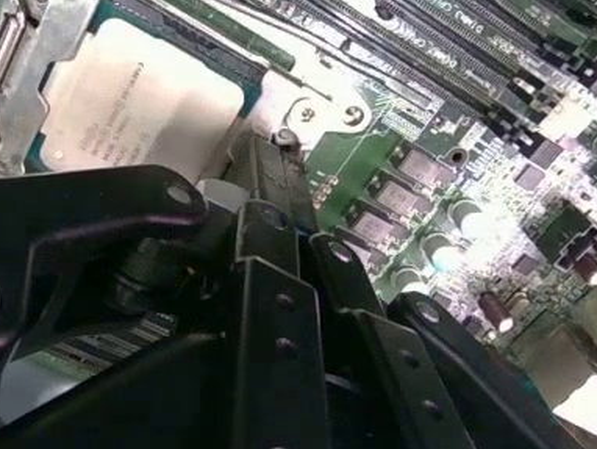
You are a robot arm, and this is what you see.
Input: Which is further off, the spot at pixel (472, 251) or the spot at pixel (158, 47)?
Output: The spot at pixel (472, 251)
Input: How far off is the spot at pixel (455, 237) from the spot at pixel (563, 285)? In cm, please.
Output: 4.2 centimeters
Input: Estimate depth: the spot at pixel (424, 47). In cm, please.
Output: 15.7 centimeters
